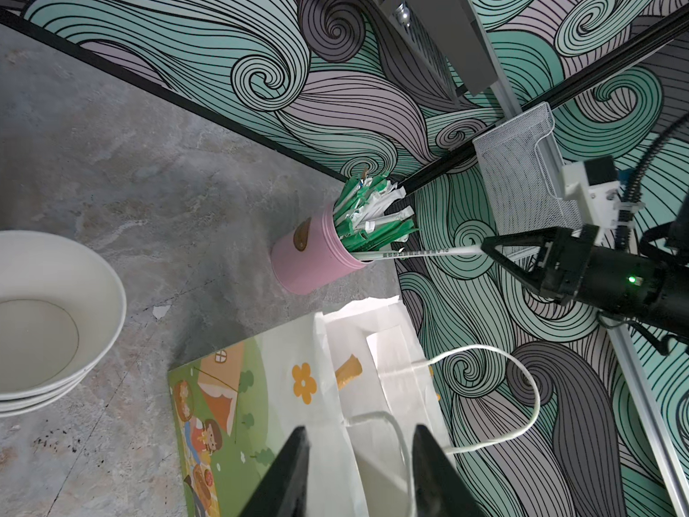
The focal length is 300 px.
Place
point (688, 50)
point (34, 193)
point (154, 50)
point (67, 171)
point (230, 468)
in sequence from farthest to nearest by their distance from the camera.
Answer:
point (688, 50) > point (154, 50) > point (67, 171) > point (34, 193) > point (230, 468)

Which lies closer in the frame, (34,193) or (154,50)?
(34,193)

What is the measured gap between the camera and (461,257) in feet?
2.49

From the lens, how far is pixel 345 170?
0.79 metres

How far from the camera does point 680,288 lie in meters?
0.23

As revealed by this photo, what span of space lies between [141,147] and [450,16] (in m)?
0.42

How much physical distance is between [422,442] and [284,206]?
0.54 m

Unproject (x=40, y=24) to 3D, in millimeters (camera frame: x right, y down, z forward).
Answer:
(-380, -276, 405)

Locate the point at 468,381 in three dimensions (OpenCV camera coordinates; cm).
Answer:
(31.1, 28.8, 71.3)

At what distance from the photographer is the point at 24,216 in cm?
31.9

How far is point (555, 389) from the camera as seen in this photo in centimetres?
59.2

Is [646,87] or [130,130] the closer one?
[130,130]

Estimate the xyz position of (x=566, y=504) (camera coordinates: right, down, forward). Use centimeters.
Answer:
(44.9, 46.3, 55.6)

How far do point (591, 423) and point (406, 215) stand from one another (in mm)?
544

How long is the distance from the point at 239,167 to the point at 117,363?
1.093ft

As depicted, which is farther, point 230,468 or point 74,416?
point 74,416

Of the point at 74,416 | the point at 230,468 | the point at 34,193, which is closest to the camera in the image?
the point at 230,468

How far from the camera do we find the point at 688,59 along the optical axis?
51.4 cm

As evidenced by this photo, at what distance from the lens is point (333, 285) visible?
1.986 ft

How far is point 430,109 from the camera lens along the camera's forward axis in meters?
0.65

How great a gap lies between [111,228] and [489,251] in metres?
0.45

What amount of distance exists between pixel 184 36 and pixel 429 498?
1.890 ft

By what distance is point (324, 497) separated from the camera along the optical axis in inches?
7.38
